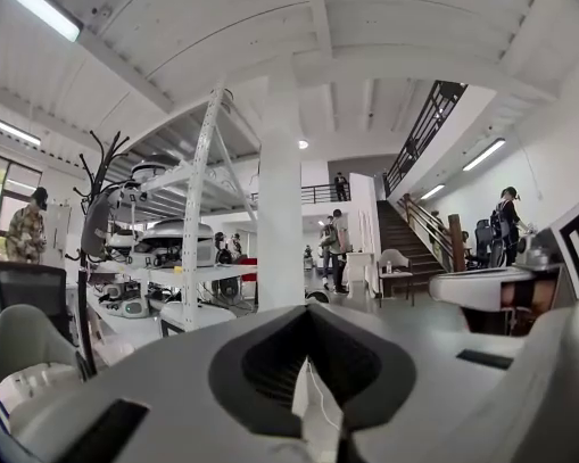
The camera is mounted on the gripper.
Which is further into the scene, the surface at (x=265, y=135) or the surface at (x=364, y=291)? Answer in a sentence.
It would be the surface at (x=364, y=291).
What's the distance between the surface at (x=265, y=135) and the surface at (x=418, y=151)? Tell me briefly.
Close to 4.13 meters.
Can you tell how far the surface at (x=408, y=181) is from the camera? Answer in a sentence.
I'd estimate 3.86 meters.
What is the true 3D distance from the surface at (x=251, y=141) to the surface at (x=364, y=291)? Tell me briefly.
approx 2.82 meters
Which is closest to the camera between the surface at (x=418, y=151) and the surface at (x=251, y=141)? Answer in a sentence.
The closer one is the surface at (x=251, y=141).
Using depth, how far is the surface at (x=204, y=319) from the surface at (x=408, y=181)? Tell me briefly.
~5.06 meters
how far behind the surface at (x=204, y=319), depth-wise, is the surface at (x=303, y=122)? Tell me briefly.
4.84 meters.
